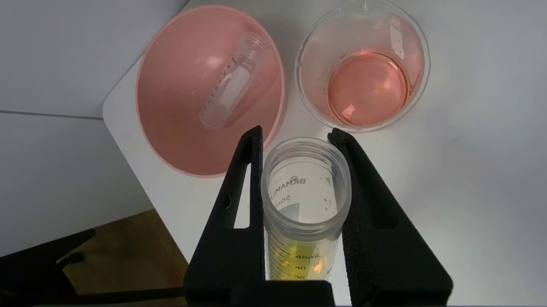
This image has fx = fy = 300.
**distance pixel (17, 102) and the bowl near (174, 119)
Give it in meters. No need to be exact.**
0.17

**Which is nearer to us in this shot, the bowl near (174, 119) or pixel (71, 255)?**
bowl near (174, 119)

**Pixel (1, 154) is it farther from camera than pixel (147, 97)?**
yep

